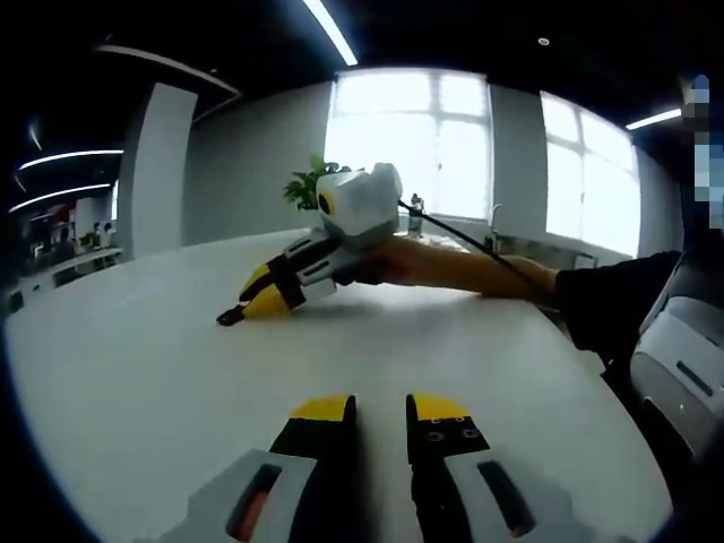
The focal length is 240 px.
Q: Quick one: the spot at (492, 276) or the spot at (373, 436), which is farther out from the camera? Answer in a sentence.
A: The spot at (492, 276) is further.
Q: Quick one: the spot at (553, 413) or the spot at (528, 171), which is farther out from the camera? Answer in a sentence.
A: The spot at (528, 171) is further.
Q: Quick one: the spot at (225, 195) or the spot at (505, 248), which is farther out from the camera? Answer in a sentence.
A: The spot at (225, 195) is further.
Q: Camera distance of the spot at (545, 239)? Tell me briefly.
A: 2.1 meters, roughly.
